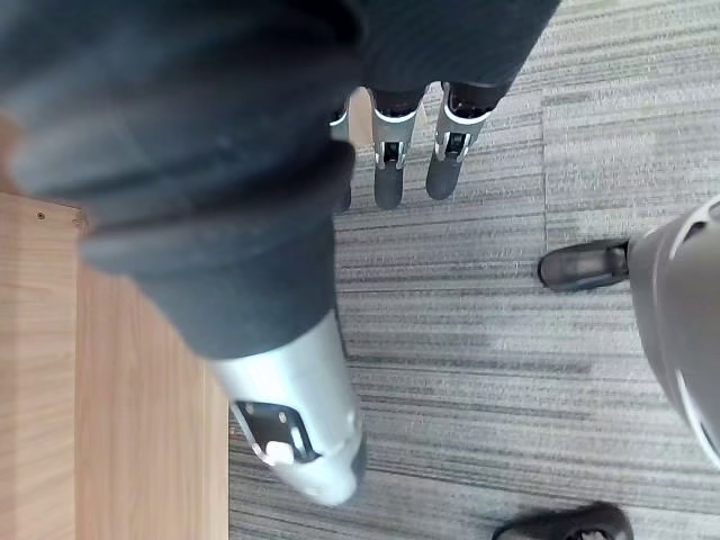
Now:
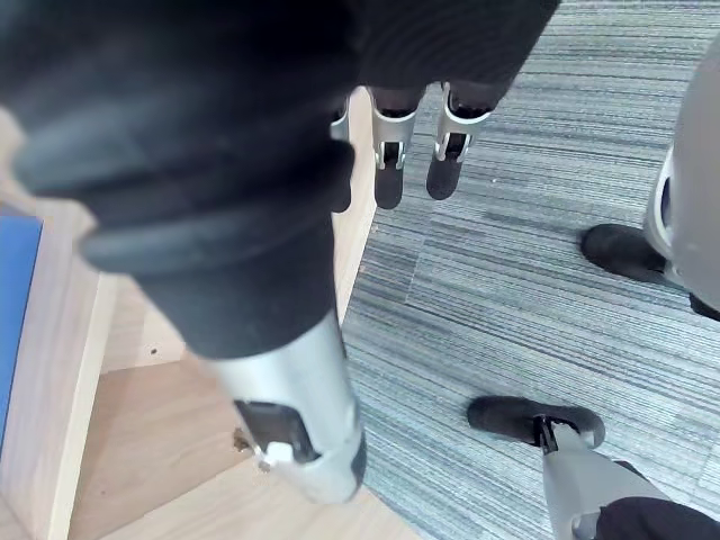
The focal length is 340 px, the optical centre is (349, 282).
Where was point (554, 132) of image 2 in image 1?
[349, 279]
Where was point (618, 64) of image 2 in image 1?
[378, 217]
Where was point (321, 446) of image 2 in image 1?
on the gripper
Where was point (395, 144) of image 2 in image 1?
on the gripper
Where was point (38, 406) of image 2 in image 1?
out of view
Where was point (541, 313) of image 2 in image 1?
[389, 440]
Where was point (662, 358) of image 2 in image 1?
[488, 460]
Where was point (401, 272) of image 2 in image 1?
hidden
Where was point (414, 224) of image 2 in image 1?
hidden
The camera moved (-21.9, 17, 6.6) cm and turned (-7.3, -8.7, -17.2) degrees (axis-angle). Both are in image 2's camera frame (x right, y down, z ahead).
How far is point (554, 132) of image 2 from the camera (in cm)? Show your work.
In image 1: (349, 279)
Lens distortion: small
With the camera's turn undone = (349, 279) rotated by (7.3, 8.7, 17.2) degrees = (408, 244)
Disparity in x = 408 - 554 = -146 px
Pixels from centre = 408 - 349 = 59 px
Depth = (focal length · move right - pixels from centre · move ahead) / disparity = (340 · (-21.9) - 59 · 6.6) / (-146) = (-7446 - 389.4) / (-146) = -7835.4 / (-146) = 53.7 cm
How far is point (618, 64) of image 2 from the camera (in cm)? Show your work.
In image 1: (378, 217)
Lens distortion: small
With the camera's turn undone = (378, 217) rotated by (7.3, 8.7, 17.2) degrees = (458, 189)
Disparity in x = 458 - 618 = -160 px
Pixels from centre = 458 - 349 = 109 px
Depth = (focal length · move right - pixels from centre · move ahead) / disparity = (340 · (-21.9) - 109 · 6.6) / (-160) = (-7446 - 719.4) / (-160) = -8165.4 / (-160) = 51.0 cm
